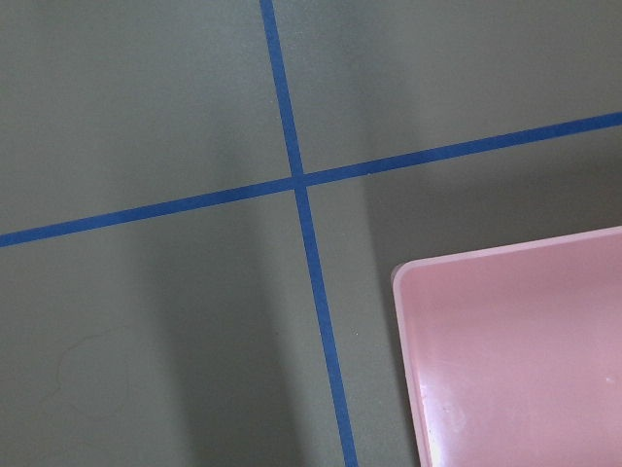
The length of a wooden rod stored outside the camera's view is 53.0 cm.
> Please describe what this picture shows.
The picture shows part of a pink, shallow container resting on a grey surface marked with crossing blue lines.
> Guess how far the spot at pixel (242,169) is from the lens. Answer in centimeters. Use a full sentence.
The distance from the camera to the spot at pixel (242,169) is 36.8 cm.
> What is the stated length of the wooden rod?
The wooden rod is stated to be 53.0 cm long.
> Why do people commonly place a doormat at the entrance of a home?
People place a doormat at the entrance so that dirt and moisture can be wiped from shoes before entering.
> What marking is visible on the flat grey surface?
Crossing blue lines
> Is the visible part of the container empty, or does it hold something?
Empty
